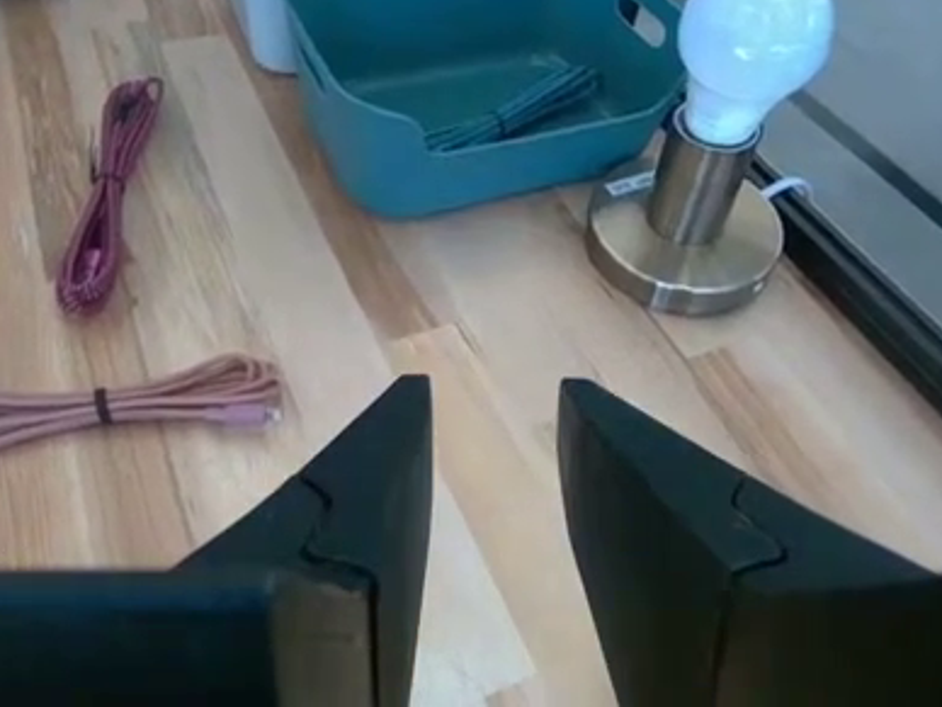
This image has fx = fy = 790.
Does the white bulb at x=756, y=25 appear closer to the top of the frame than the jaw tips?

Yes.

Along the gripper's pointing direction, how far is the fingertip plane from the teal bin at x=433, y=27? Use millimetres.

Around 399mm forward.

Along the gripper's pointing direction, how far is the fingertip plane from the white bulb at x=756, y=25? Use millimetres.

Around 218mm forward.

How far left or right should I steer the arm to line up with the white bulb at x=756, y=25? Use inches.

About 4.6in right, I think.

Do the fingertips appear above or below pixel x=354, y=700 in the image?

The fingertips appear above pixel x=354, y=700 in the image.

